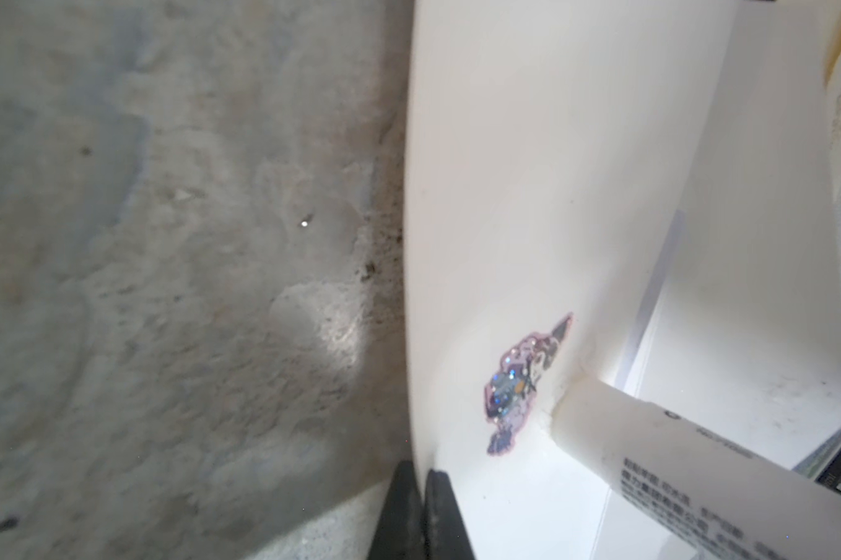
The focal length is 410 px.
Sweeping the small glittery cartoon sticker at <511, 390> closer to the white tube at <779, 526>: fingers go on which side of the small glittery cartoon sticker at <511, 390>, left or right, in the camera view?
Answer:
Left.
Measuring how far the white tube at <779, 526> is from the small glittery cartoon sticker at <511, 390>, with the tape's end hooked on the white tube at <779, 526>, which way does the tape run across the photo: left or right?
Answer:
Left.
If someone viewed this photo upside down, would the white tube at <779, 526> look lower than the small glittery cartoon sticker at <511, 390> to them?
Answer:
No.
